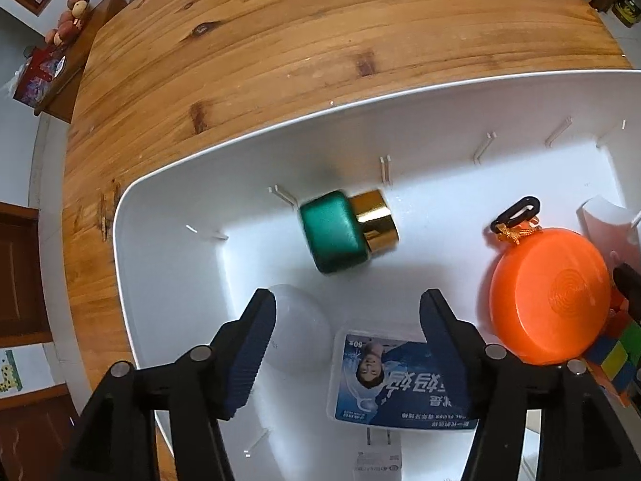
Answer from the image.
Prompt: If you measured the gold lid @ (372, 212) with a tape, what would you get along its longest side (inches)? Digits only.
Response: 1

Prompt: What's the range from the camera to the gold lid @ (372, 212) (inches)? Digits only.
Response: 5

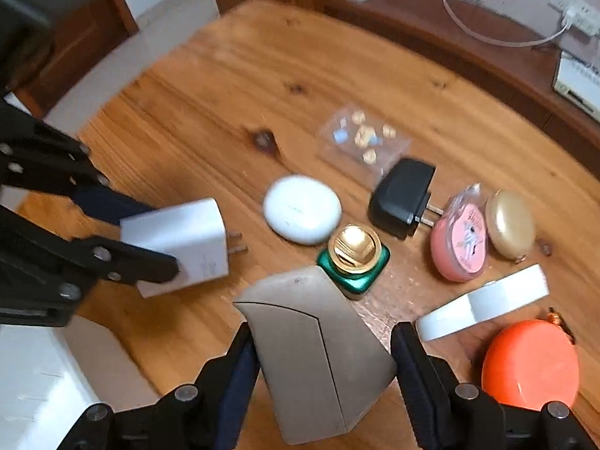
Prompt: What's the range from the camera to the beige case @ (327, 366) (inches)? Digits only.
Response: 4

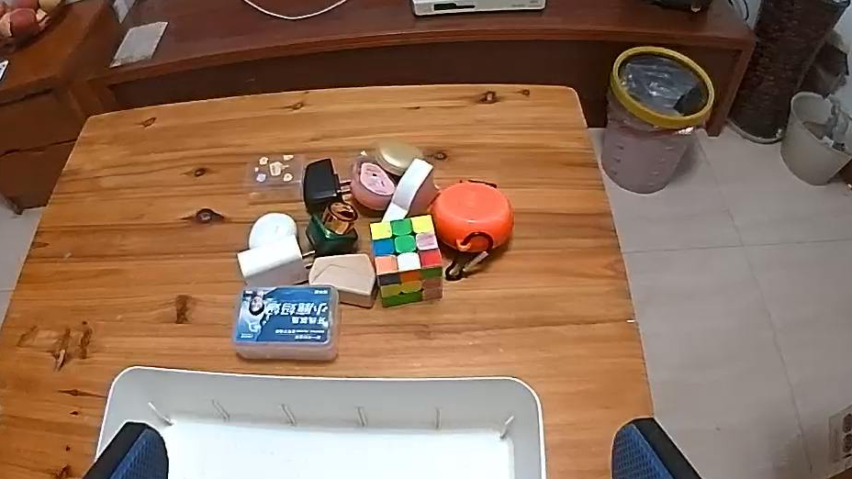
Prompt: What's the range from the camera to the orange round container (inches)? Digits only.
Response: 19

